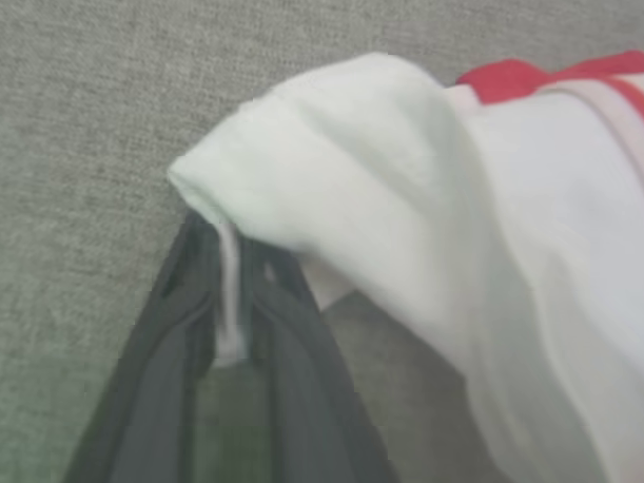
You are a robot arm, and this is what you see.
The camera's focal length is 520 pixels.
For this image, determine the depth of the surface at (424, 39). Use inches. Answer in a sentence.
Seen from the camera, the surface at (424, 39) lies at a depth of 5.3 in.
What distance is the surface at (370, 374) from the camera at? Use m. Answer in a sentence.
In this image, the depth of the surface at (370, 374) is roughly 0.108 m.
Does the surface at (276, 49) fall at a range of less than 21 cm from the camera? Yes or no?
yes
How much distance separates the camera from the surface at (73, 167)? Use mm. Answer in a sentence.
In this image, the depth of the surface at (73, 167) is roughly 99 mm.
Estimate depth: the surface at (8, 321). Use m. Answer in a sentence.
The z-distance from the camera to the surface at (8, 321) is 0.089 m.
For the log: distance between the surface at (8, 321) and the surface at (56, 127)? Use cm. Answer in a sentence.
distance from the surface at (8, 321) to the surface at (56, 127) is roughly 4.0 cm
